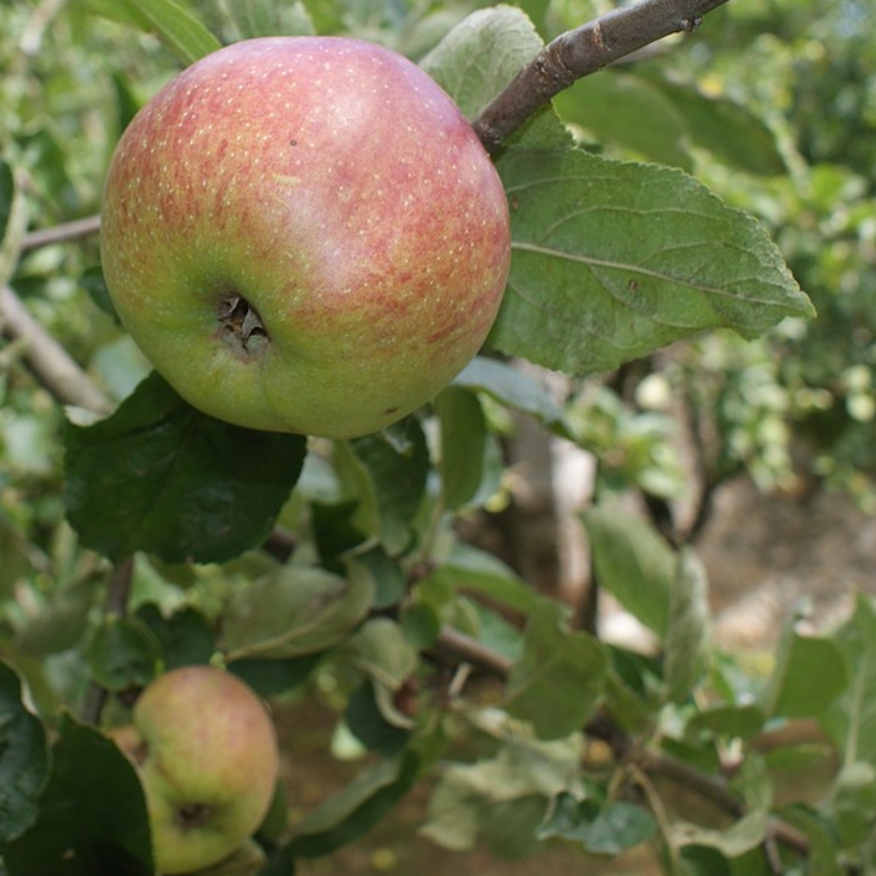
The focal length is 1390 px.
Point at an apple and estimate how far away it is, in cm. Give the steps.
Location: (305, 234)
Edge pixels: (125, 132), (482, 342)
Size in pixels = sqrt((482 - 125)^2 + (342 - 132)^2) = 414 px
Real size ≈ 7.0 cm
Distance = focal length * real size / size in pixels = 1390 * 7.0 / 414 = 23.5 cm
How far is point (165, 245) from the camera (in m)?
0.237
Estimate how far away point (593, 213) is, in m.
0.251
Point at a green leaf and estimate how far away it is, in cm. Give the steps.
Location: (627, 261)
Edge pixels: (514, 250), (800, 288)
Size in pixels = sqrt((800 - 514)^2 + (288 - 250)^2) = 289 px
Real size ≈ 5.2 cm
Distance = focal length * real size / size in pixels = 1390 * 5.2 / 289 = 25.0 cm
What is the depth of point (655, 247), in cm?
24.5
